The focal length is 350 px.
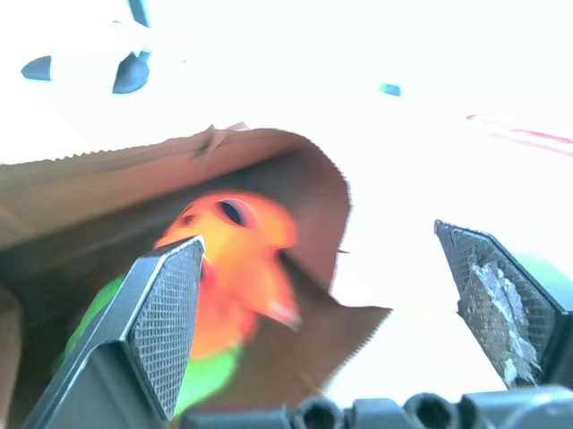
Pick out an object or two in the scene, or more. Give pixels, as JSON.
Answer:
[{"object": "bag", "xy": [180, 173]}, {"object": "orange toy", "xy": [238, 258]}]

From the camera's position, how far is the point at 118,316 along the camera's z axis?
0.064 m

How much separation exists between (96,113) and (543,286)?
0.502 meters

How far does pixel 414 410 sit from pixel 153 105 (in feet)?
1.573

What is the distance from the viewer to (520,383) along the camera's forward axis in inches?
2.69

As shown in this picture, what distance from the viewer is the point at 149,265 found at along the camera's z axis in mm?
77

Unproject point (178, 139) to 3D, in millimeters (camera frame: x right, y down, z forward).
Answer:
(-39, -28, 131)

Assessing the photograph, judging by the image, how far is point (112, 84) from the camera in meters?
0.481

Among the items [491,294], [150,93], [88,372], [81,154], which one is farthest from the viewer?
[150,93]

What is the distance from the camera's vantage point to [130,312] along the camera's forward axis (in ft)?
0.212

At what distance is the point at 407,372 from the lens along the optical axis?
0.190 metres

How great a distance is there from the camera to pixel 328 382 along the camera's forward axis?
7.22 inches

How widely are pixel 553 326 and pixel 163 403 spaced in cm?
7.5

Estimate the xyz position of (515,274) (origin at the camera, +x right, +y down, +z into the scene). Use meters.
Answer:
(0.047, 0.012, 0.071)

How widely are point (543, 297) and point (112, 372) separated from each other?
3.09 inches

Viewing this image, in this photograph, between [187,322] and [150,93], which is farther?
[150,93]

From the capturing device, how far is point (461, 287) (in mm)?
92

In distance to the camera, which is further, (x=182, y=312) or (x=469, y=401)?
(x=182, y=312)
